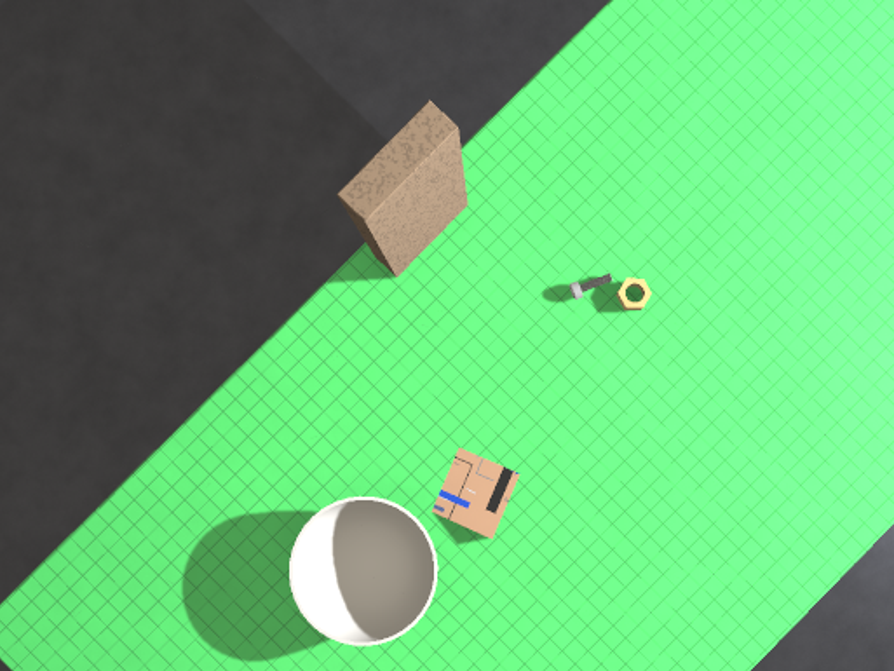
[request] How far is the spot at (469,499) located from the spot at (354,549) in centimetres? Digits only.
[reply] 11
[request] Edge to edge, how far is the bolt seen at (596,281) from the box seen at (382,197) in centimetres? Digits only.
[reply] 11
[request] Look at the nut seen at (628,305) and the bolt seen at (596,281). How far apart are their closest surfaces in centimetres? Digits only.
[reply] 1
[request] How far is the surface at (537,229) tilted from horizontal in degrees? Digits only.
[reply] 0
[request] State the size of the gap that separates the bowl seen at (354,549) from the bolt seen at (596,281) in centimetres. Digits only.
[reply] 23
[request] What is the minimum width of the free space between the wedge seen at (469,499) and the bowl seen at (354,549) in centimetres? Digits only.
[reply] 3
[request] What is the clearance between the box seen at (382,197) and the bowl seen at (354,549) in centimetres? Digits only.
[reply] 19
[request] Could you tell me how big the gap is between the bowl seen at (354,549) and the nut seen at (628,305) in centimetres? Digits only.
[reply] 26
